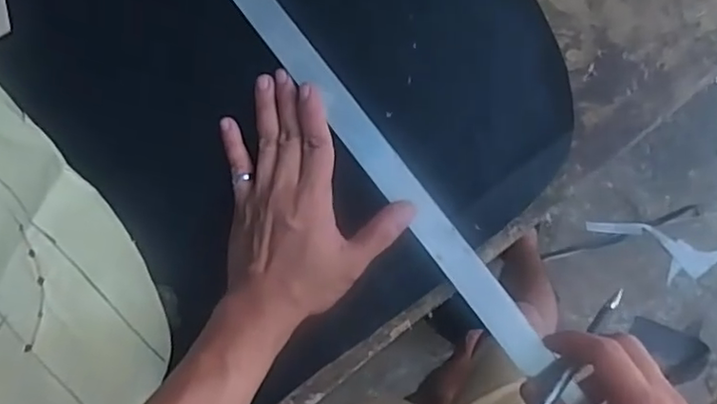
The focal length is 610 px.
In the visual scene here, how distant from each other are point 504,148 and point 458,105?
0.05 meters

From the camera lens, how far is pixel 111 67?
21.29 inches

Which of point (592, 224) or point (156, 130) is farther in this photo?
point (592, 224)

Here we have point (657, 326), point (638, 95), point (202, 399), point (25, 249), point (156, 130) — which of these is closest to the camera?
point (202, 399)

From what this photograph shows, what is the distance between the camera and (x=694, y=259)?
123.5 centimetres

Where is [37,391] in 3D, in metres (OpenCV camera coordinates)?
(-0.253, 0.149, 0.506)

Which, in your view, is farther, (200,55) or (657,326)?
(657,326)

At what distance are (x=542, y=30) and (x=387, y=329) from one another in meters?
0.25

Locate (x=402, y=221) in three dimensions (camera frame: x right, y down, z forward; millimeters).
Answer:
(32, 13, 433)

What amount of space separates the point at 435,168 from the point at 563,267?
3.037 ft

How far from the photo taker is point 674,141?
1.25 metres

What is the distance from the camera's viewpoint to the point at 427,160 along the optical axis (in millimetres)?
449

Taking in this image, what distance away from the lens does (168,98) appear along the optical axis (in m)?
0.57

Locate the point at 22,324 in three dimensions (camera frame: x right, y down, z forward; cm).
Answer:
(-27.1, 9.9, 51.5)

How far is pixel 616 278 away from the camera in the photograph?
49.51 inches

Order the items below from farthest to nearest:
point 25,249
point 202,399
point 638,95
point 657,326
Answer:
point 657,326
point 25,249
point 638,95
point 202,399

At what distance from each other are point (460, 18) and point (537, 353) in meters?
0.25

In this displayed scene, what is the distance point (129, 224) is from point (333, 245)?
0.698 feet

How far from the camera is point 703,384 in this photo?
123.2 cm

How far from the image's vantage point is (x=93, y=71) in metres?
0.54

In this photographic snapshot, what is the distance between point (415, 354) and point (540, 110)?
1007 millimetres

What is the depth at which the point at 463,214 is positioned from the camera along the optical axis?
448mm

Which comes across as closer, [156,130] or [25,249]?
[25,249]
